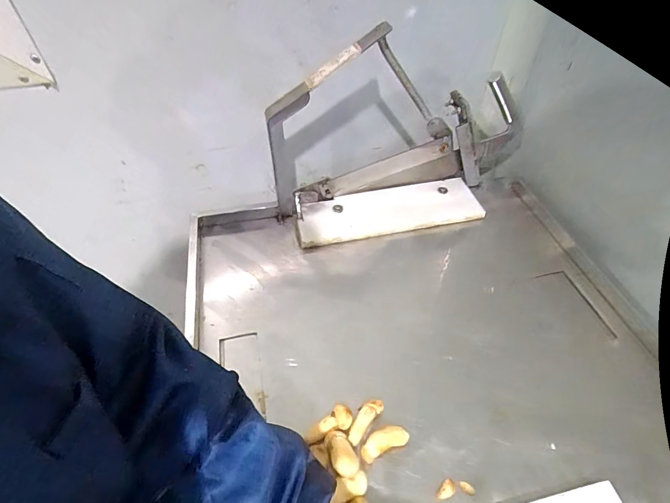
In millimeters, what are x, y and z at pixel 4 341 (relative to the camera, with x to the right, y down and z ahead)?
(-130, 35, 151)

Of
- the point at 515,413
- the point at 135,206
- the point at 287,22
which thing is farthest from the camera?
the point at 135,206

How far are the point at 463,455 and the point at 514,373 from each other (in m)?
0.126

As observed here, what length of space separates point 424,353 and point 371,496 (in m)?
0.179

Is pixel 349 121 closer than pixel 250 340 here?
No

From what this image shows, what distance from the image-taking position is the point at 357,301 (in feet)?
1.854

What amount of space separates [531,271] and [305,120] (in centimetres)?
44.5

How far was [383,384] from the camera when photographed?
48.0cm

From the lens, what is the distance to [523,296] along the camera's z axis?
22.25 inches

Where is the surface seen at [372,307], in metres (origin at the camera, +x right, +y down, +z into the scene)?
(0.055, 0.081, 0.557)

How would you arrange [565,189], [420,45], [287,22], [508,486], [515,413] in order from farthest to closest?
[420,45]
[565,189]
[287,22]
[515,413]
[508,486]

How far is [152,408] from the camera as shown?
0.763 feet

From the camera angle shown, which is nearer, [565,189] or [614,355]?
[614,355]

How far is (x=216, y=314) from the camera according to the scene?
1.768 feet

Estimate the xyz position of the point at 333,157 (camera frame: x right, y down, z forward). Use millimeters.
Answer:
(-2, -183, 752)

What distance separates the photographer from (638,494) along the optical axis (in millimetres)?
382

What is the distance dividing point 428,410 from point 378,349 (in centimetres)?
9.5

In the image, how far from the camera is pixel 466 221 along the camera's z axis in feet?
2.155

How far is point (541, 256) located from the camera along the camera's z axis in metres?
0.593

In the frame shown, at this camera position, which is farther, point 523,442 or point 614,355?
point 614,355

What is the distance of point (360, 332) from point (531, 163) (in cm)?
50.5

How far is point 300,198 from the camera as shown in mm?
664

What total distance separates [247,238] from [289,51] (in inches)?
11.60
